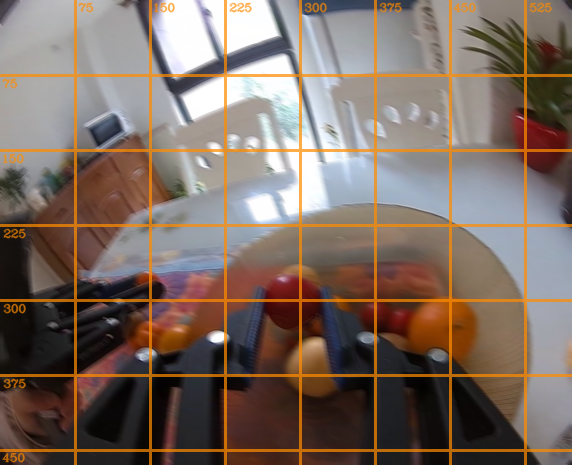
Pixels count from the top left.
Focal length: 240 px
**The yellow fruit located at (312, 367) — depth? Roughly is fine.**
~15 centimetres

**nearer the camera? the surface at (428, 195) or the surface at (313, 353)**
the surface at (313, 353)

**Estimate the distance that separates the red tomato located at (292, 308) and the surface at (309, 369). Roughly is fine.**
~8 centimetres

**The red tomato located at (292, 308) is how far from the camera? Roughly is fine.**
~11 centimetres

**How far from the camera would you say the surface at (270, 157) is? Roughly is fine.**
~72 centimetres

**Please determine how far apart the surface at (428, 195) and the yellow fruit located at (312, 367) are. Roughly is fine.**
~32 centimetres

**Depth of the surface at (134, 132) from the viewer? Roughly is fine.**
~154 centimetres

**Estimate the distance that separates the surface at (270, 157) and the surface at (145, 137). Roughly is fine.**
~165 centimetres

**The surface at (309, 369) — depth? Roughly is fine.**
~15 centimetres

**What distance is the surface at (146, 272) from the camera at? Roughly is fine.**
~19 centimetres

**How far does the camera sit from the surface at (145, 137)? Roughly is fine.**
~171 centimetres

